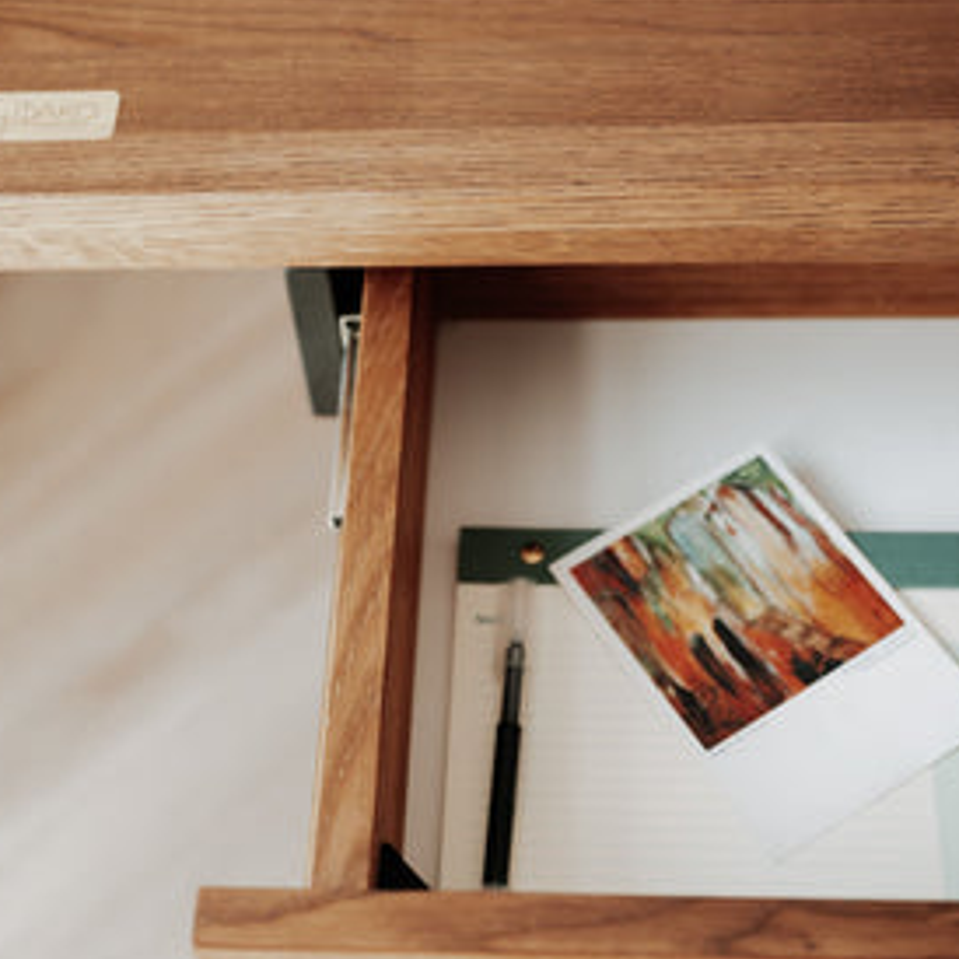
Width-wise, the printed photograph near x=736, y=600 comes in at 11 centimeters.
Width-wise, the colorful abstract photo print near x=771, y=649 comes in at 10 centimeters.
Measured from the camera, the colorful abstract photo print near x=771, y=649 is 93 centimeters away.
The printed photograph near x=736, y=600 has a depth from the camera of 94 centimeters.
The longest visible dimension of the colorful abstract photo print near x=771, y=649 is 15 centimeters.
